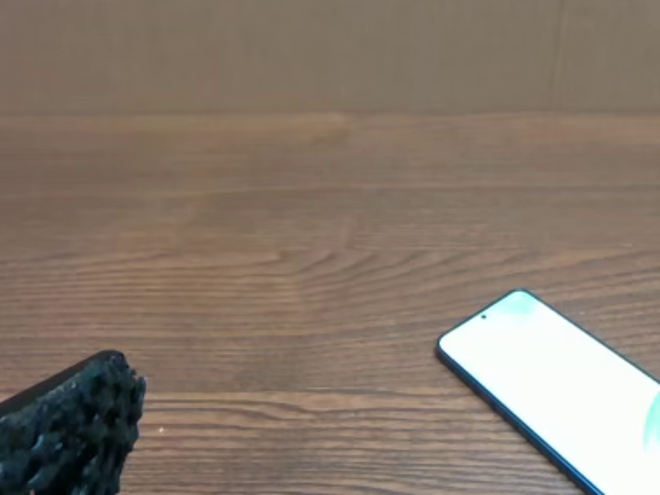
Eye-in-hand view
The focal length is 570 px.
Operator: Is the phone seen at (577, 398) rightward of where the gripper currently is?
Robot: yes
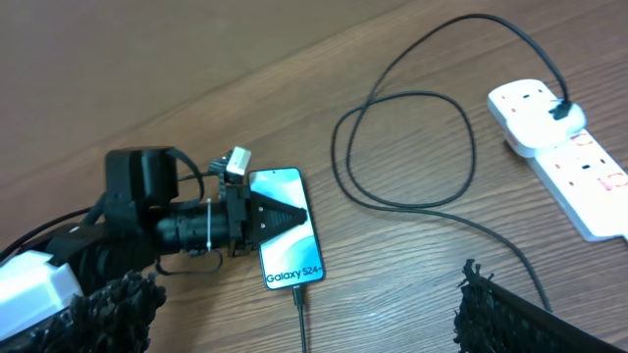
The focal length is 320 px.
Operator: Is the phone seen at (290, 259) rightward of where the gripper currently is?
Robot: no
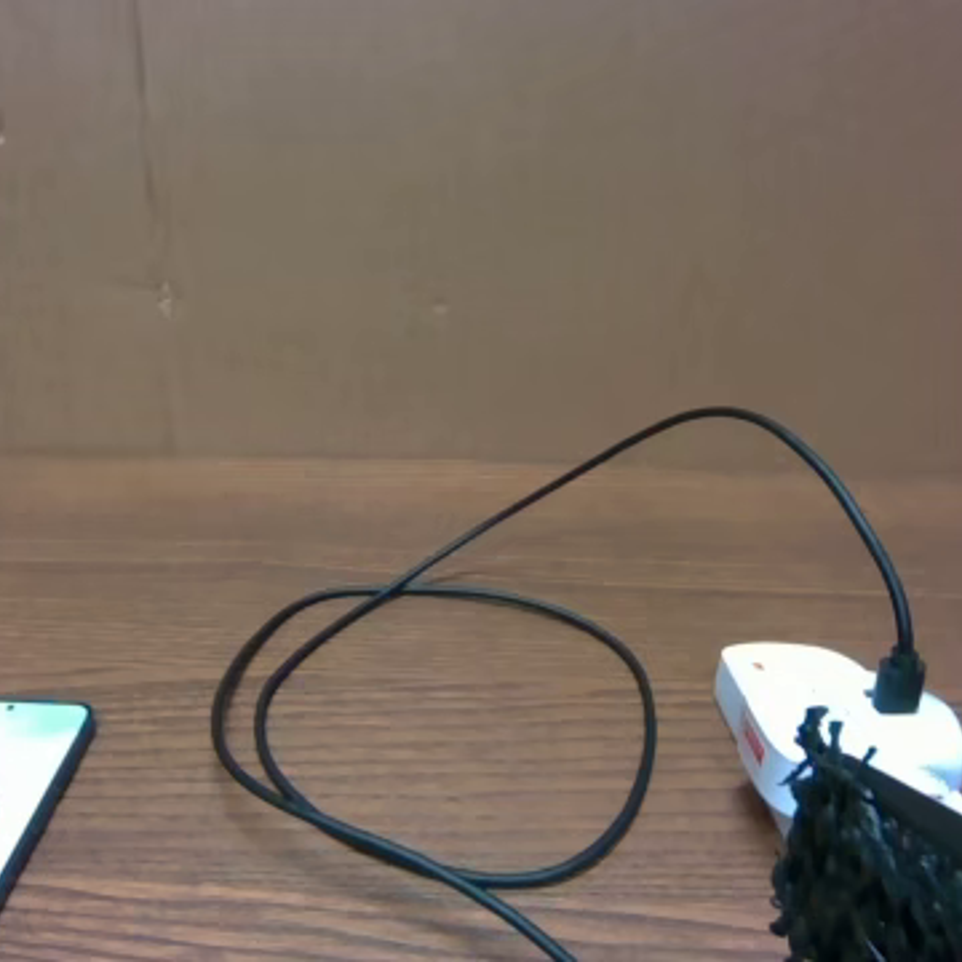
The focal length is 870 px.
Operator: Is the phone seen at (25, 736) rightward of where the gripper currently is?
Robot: no
